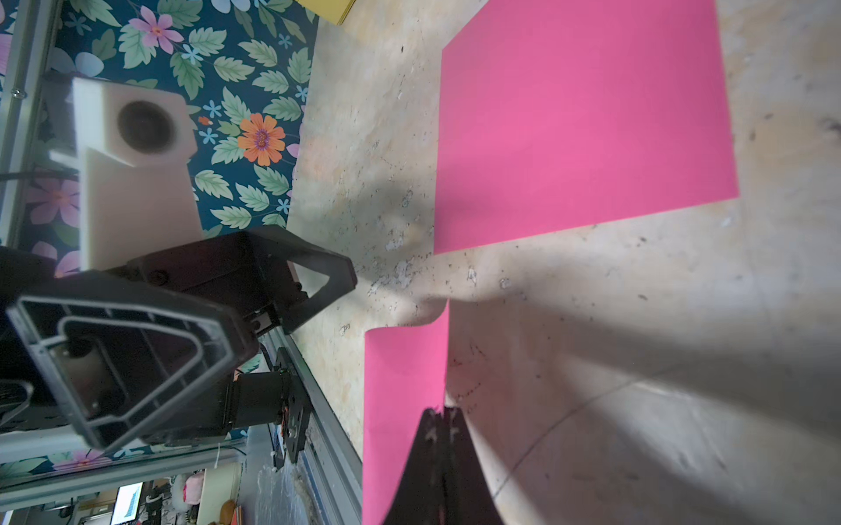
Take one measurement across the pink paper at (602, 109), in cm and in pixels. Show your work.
Real span: about 14.3 cm
Edge pixels: (440, 129), (726, 95)
Span in pixels = sqrt((726 - 440)^2 + (129 - 95)^2) = 288 px
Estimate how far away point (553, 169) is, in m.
0.13
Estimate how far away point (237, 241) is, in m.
0.17
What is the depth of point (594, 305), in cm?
10.7
